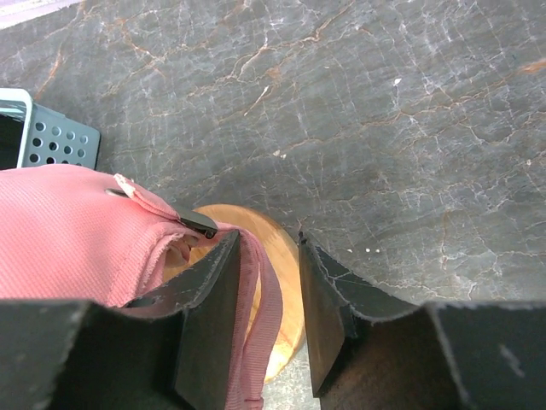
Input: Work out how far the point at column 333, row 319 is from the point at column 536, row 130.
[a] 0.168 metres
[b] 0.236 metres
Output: [b] 0.236 metres
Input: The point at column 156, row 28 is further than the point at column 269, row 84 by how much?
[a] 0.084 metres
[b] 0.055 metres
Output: [b] 0.055 metres
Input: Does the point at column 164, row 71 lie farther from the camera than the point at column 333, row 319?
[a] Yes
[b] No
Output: [a] Yes
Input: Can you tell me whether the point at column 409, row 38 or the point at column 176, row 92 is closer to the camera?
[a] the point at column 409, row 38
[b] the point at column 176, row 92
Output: [a] the point at column 409, row 38
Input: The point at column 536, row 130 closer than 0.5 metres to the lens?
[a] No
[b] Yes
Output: [b] Yes
